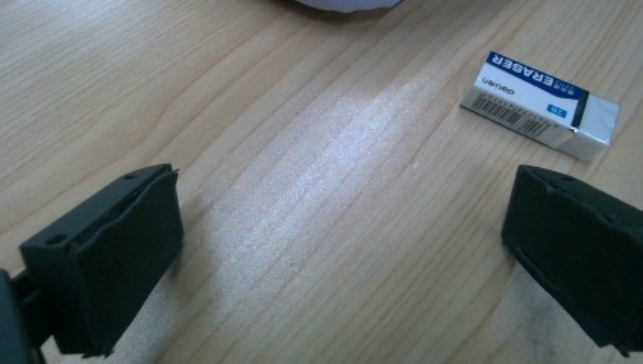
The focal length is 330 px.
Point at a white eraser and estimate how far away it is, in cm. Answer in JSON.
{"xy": [540, 105], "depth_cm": 10.1}
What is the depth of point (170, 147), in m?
0.11
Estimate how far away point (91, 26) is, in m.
0.13
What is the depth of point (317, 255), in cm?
9.3
